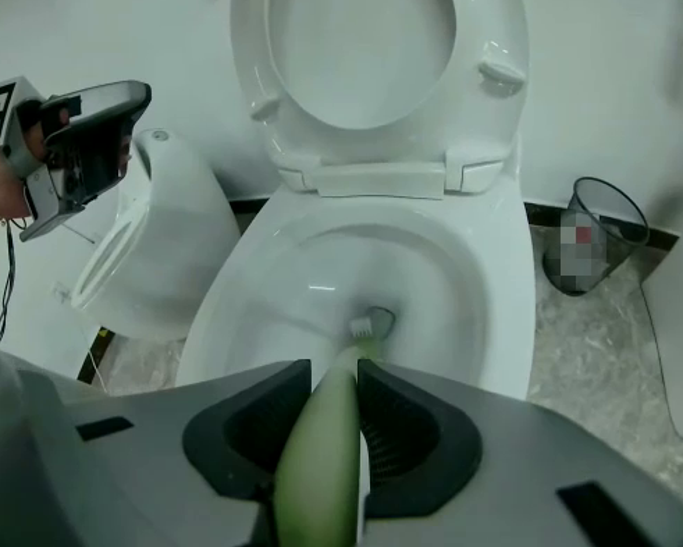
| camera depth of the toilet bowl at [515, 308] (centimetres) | 15.4 |
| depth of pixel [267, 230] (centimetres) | 29.0 |
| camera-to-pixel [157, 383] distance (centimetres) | 61.3 |
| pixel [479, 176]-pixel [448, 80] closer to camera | pixel [448, 80] |
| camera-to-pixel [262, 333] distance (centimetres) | 26.6 |
